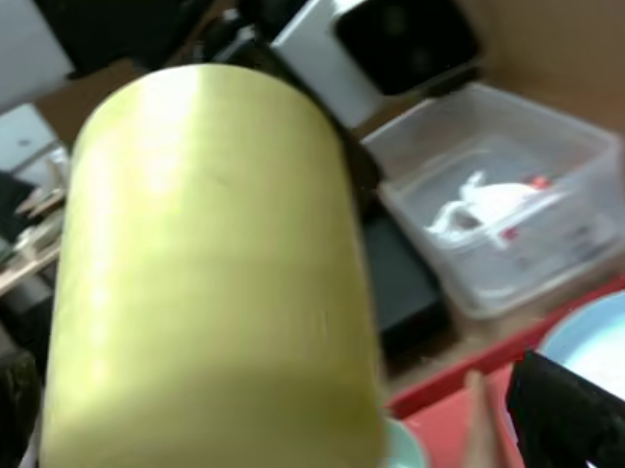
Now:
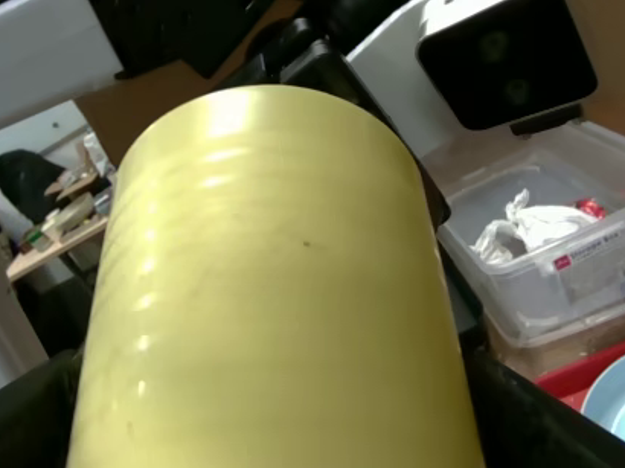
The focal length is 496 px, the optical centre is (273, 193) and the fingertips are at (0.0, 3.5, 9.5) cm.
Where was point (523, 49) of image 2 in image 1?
[418, 21]
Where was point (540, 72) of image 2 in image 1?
[434, 40]
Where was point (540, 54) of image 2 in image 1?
[430, 28]
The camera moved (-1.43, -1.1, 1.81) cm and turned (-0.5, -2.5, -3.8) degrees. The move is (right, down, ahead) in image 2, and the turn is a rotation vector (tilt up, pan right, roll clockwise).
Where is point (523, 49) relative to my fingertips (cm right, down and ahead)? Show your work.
In image 1: (418, 21)
Lens distortion: small
Without the rotation = (418, 21) rotated by (0.5, 2.5, 3.8) degrees = (454, 25)
Shift in x = 454 − 523 = -69 px
Pixels from centre = 454 − 273 = 181 px
Depth = (focal length × move right − pixels from centre × move ahead) / shift = (496 × (-1.43) − 181 × 1.81) / (-69) = (-709.28 − 327.61) / (-69) = -1036.89 / (-69) = 15.0 cm
Right of the camera = (x − centre x) × depth / focal length = (523 − 273) × 15.0 / 496 = 7.6 cm
Down from the camera = (y − centre y) × depth / focal length = (49 − 193) × 15.0 / 496 = -4.4 cm
From the fingertips = (right, down, depth) − fingertips = (7.6, -4.4, 15.0) − (0.0, 3.5, 9.5) = (7.6, -7.9, 5.5) cm
Between the fingers? no
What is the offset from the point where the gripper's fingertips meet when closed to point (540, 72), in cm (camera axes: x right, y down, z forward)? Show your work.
In image 1: (434, 40)
Lens distortion: small
Without the rotation = (434, 40) rotated by (0.5, 2.5, 3.8) degrees = (469, 45)
Shift in x = 469 − 540 = -71 px
Pixels from centre = 469 − 273 = 196 px
Depth = (focal length × move right − pixels from centre × move ahead) / shift = (496 × (-1.43) − 196 × 1.81) / (-71) = (-709.28 − 354.76) / (-71) = -1064.04 / (-71) = 15.0 cm
Right of the camera = (x − centre x) × depth / focal length = (540 − 273) × 15.0 / 496 = 8.1 cm
Down from the camera = (y − centre y) × depth / focal length = (72 − 193) × 15.0 / 496 = -3.7 cm
From the fingertips = (right, down, depth) − fingertips = (8.1, -3.7, 15.0) − (0.0, 3.5, 9.5) = (8.1, -7.2, 5.5) cm
Between the fingers? no
